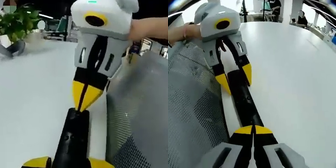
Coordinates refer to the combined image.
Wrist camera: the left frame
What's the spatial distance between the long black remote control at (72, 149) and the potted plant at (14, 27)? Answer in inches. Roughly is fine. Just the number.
25
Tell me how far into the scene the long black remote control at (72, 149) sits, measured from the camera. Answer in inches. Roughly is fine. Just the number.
5
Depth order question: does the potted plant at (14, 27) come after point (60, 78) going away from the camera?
Yes.
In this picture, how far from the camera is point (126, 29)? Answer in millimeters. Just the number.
113
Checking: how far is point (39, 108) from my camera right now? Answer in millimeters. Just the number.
185
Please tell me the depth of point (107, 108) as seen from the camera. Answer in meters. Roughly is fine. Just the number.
0.25
